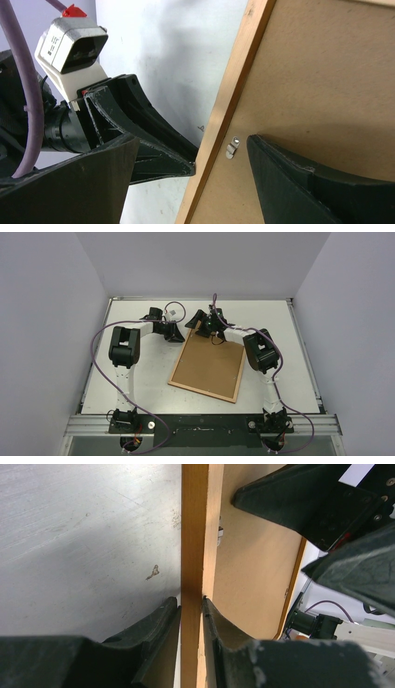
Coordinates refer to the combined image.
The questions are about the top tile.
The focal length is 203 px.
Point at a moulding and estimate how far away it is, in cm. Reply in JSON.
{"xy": [232, 84], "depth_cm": 15.3}
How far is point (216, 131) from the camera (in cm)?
17.3
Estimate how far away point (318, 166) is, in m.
0.083
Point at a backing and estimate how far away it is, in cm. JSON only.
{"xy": [325, 84], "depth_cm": 11.2}
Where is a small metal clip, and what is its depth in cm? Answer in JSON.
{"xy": [231, 146], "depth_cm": 17.1}
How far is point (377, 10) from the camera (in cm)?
9.2
